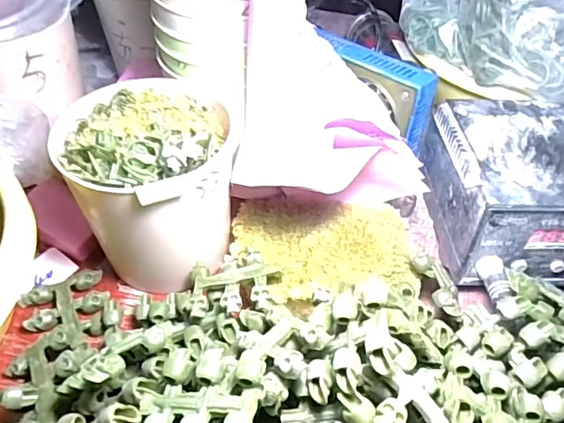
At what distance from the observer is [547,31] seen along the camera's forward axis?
0.383 m

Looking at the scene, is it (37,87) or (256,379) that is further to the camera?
(37,87)

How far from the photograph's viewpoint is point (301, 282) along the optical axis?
33.9cm

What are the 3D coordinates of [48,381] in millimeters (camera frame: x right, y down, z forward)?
(-144, 105, 303)

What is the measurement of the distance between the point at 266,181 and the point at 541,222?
0.187 meters

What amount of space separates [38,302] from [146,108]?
163 mm

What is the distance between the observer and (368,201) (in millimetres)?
394

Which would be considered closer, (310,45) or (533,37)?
(310,45)

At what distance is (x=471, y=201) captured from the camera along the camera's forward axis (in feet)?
1.117

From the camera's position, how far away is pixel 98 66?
57.9cm

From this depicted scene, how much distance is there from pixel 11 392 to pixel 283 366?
0.164m

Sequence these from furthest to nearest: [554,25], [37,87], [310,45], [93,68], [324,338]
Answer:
[93,68], [37,87], [554,25], [310,45], [324,338]

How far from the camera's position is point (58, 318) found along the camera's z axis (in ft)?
1.142

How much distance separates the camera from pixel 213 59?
33.5 cm

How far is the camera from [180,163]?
290 millimetres

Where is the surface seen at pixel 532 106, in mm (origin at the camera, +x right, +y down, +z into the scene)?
(208, -87, 407)

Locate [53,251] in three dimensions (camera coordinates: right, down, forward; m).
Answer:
(-0.183, 0.032, 0.394)

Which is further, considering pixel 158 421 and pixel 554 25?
pixel 554 25

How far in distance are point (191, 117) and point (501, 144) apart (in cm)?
22.8

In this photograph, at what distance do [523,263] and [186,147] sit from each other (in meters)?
0.253

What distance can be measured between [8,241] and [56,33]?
0.203 m

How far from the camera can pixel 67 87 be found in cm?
45.1

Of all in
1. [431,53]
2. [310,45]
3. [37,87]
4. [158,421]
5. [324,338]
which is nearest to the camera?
[158,421]
